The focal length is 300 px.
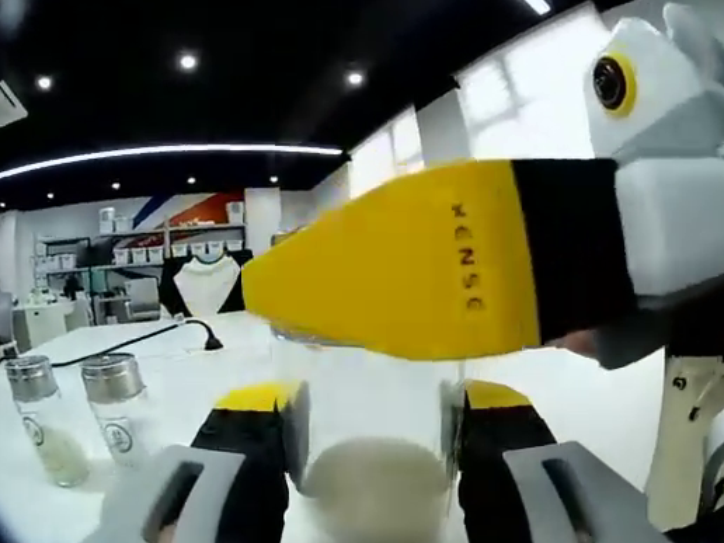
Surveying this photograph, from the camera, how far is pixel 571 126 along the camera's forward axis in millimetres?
1643

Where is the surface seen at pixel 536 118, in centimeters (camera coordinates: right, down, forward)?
(144.7, -125.3, 189.0)

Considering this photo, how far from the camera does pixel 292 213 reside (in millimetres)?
5628

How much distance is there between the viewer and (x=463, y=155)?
8.589 feet

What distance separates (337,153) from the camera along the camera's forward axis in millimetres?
4253

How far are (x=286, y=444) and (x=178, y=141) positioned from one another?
4.657 m

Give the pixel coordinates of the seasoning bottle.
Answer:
(372,508)

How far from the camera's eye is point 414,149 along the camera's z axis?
323.5cm

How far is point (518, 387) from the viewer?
0.237m

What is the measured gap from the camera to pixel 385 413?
0.074 m

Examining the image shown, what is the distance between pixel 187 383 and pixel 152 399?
65 mm

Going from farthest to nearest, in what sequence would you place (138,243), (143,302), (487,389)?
(138,243)
(143,302)
(487,389)

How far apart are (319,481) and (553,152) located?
2547 millimetres

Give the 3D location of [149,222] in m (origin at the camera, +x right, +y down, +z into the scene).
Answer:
(-3.860, -0.814, 4.269)

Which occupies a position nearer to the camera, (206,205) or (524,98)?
(524,98)

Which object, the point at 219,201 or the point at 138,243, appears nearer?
the point at 138,243

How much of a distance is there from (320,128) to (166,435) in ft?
14.303

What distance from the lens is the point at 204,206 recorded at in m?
4.790
